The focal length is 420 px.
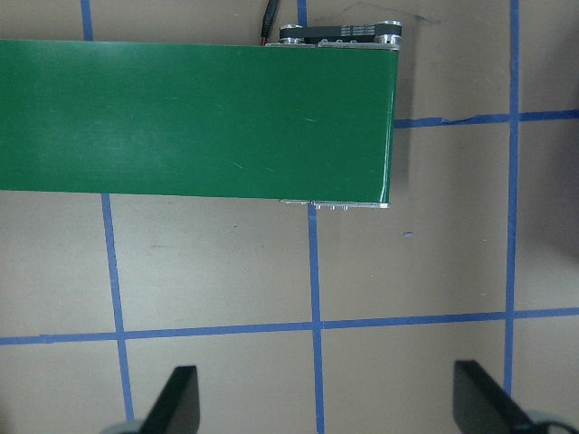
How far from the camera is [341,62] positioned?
410 mm

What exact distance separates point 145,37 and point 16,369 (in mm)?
445

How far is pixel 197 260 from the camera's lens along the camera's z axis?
1.679 feet

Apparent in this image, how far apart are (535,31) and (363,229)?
0.979 ft

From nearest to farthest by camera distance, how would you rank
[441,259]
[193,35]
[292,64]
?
1. [292,64]
2. [193,35]
3. [441,259]

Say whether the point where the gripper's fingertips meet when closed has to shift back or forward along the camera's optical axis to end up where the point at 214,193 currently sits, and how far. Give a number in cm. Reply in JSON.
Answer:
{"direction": "forward", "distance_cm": 26.6}

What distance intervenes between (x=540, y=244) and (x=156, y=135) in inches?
18.22

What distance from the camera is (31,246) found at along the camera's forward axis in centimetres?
50.9

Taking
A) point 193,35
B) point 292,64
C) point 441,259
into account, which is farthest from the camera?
point 441,259

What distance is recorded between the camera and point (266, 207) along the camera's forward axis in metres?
0.502

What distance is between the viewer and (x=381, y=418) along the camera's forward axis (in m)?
0.541

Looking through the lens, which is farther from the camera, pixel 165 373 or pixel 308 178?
pixel 165 373

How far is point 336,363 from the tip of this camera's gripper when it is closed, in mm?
395

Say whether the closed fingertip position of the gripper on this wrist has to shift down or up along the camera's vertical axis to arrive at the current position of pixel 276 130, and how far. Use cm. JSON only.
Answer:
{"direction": "up", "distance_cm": 14.4}

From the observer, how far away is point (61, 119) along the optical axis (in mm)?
419

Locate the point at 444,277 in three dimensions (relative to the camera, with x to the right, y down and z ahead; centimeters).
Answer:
(18.4, 7.7, 51.5)

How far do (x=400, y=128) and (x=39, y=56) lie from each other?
0.389m

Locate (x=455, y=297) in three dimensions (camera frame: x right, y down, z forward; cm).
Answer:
(19.9, 10.3, 51.8)

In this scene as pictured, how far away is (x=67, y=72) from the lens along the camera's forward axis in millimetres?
414

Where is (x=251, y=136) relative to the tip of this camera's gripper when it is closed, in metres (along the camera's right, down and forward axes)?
(-0.055, -0.139, 0.260)

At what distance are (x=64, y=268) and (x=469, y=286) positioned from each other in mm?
500

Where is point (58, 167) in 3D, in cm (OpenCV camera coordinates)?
(-24.1, -4.7, 42.5)

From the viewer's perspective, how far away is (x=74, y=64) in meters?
0.413

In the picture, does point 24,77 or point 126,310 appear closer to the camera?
point 24,77

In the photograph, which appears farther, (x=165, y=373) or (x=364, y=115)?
(x=165, y=373)

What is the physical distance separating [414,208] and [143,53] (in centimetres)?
34.2

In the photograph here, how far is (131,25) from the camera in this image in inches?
18.57
